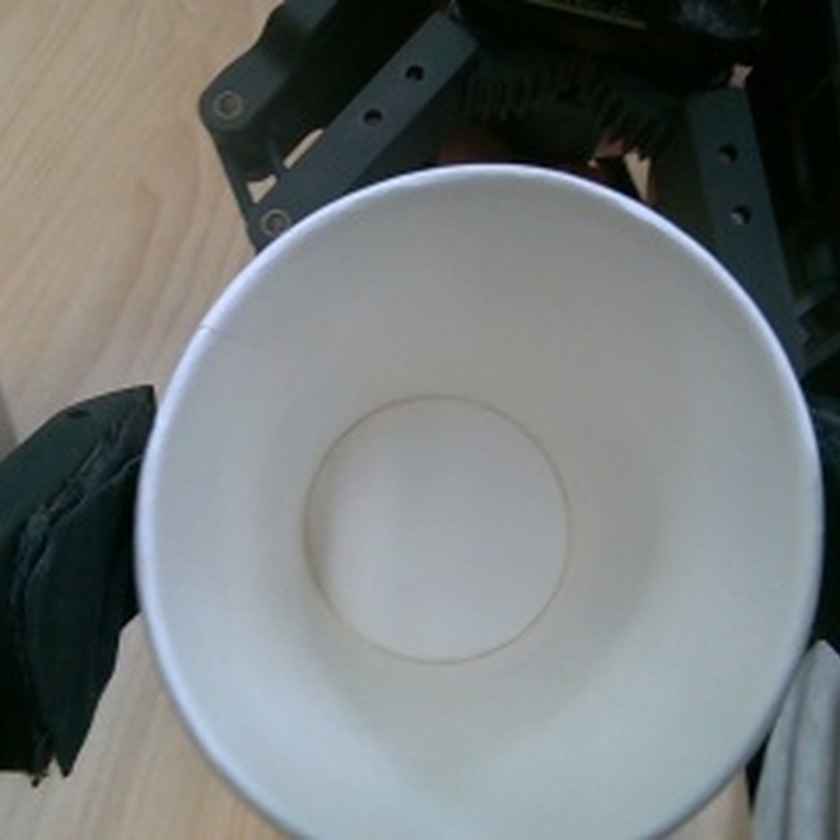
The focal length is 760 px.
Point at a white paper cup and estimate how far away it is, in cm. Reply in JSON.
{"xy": [481, 474], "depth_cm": 10.1}
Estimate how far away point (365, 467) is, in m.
0.101
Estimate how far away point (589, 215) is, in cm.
7.4
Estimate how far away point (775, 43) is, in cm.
11.9
